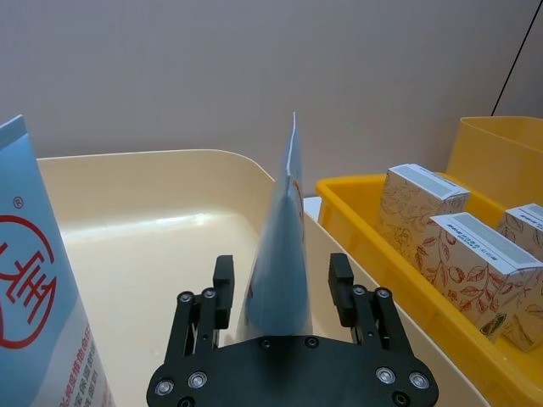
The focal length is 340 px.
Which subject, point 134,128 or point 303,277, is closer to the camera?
point 303,277

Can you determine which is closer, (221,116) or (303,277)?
(303,277)

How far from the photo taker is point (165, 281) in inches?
11.51

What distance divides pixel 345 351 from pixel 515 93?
59.6cm

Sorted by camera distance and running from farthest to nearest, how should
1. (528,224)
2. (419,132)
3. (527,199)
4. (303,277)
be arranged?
(419,132), (527,199), (528,224), (303,277)

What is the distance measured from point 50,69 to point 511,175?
0.490m

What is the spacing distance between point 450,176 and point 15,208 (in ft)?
1.634

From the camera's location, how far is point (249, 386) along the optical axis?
116mm

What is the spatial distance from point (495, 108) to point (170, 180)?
0.520 metres

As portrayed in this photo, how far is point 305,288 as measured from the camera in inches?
5.55

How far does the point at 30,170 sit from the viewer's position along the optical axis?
107 millimetres

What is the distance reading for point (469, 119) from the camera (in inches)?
18.44

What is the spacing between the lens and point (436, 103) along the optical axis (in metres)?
0.474

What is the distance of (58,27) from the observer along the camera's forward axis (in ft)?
0.866

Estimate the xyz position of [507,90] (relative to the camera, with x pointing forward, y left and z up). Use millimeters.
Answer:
(523, -375, 182)

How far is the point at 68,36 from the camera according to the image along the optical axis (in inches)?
10.60

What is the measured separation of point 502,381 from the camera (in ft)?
0.552

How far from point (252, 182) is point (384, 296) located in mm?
215

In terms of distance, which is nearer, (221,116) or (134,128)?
(134,128)

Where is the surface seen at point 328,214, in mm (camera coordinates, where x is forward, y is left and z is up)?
(323, -56, -9)

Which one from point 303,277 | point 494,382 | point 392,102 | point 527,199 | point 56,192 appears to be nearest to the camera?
point 303,277

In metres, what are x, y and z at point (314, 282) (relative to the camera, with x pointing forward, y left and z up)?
(0.266, -0.035, -0.062)

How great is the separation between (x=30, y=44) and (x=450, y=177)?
19.66 inches
